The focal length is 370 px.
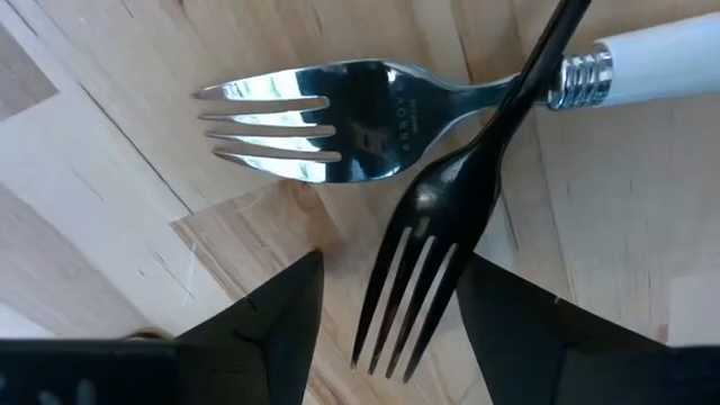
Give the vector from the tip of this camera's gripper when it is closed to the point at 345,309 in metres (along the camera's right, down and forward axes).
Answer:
(-0.015, 0.015, 0.008)

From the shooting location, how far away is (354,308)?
4.63 inches

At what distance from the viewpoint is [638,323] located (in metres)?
0.12

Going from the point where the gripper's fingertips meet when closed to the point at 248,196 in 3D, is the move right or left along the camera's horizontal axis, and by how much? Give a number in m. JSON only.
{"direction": "left", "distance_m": 0.040}

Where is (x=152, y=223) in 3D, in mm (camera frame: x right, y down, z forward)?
(-59, 5, 102)

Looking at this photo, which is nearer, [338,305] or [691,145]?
[691,145]

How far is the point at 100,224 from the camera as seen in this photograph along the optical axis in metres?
0.10

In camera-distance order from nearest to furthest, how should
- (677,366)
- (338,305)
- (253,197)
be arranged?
(677,366)
(253,197)
(338,305)

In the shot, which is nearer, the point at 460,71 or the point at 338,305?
the point at 460,71

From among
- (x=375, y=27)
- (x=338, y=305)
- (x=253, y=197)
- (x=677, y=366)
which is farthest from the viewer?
(x=338, y=305)

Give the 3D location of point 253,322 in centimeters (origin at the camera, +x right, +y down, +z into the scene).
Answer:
(-1.9, 2.0, 6.2)

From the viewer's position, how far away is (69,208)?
100mm

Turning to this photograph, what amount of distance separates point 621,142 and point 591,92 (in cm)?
2.6

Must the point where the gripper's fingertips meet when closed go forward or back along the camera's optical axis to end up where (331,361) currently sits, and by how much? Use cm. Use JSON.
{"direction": "forward", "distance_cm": 2.2}

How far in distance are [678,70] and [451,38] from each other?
4.3cm

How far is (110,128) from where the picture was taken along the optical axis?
8.8 cm

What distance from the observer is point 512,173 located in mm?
92

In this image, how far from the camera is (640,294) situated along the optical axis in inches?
4.41

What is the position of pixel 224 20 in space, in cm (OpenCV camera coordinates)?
(-2.9, -3.8, 7.5)

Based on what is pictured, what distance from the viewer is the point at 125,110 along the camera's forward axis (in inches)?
3.36

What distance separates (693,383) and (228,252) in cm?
10.1

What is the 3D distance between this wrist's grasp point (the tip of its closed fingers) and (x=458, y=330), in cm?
3.4

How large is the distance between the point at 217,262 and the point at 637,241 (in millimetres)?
121

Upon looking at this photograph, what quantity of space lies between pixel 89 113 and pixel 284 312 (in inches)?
2.69

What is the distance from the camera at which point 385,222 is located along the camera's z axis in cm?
10.0

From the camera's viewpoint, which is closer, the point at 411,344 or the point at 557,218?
the point at 557,218

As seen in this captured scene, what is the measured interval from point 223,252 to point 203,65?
5.2cm
